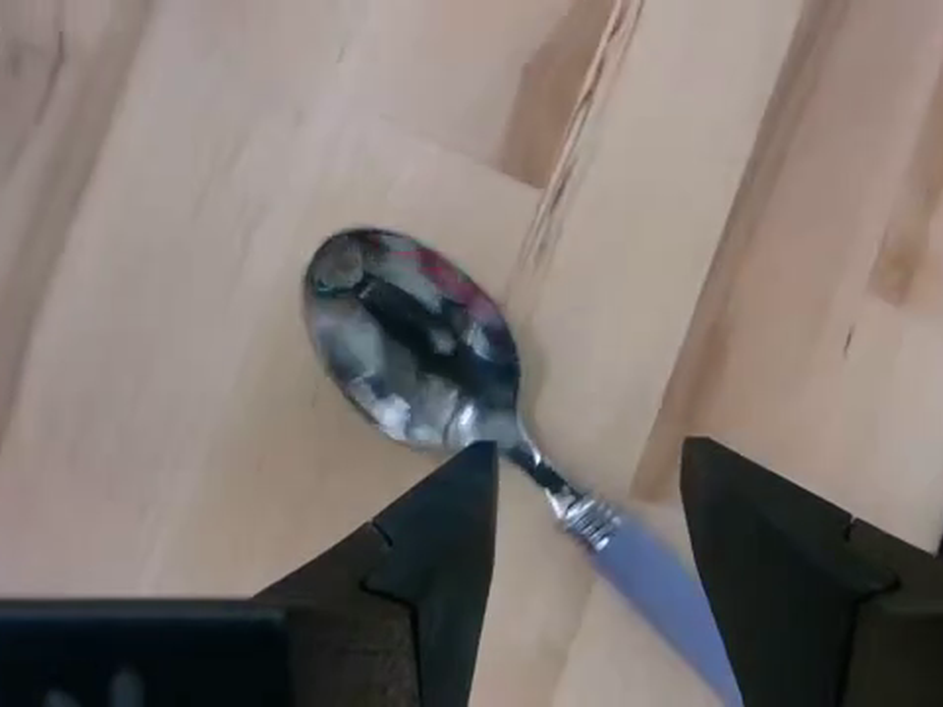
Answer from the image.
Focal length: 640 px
Measured from the fingertips, the spoon is 3.9 cm away.
The purple-blue handle sits 3.5 cm from the gripper's fingertips.
